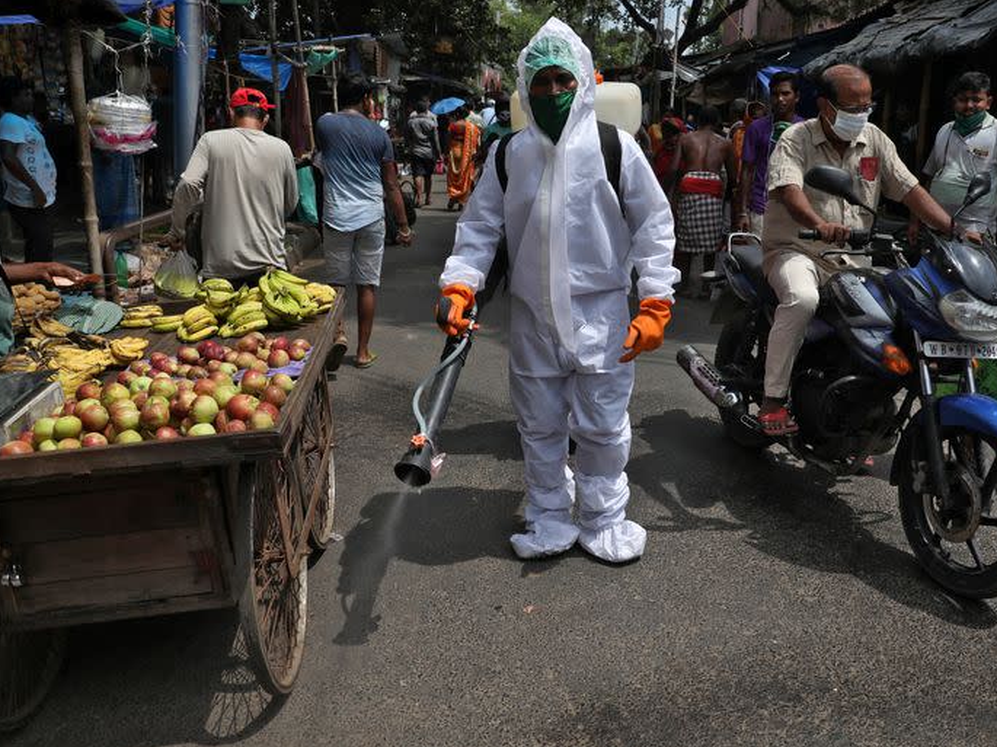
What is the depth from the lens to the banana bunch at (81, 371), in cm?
333.7
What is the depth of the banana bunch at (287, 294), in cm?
406.2
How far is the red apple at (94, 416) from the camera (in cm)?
266.4
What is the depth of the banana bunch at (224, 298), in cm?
424.2
